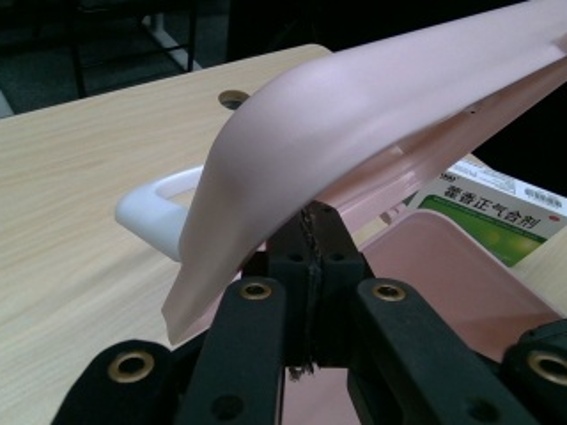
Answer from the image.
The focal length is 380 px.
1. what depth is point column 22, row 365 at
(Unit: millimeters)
273 mm
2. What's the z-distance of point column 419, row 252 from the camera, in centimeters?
31.1 cm
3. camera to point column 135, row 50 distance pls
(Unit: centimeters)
163.9 cm
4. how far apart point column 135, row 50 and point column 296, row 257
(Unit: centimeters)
183.1 cm
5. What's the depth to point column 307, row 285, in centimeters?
8.3 cm
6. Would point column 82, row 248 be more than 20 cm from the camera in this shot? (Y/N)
Y
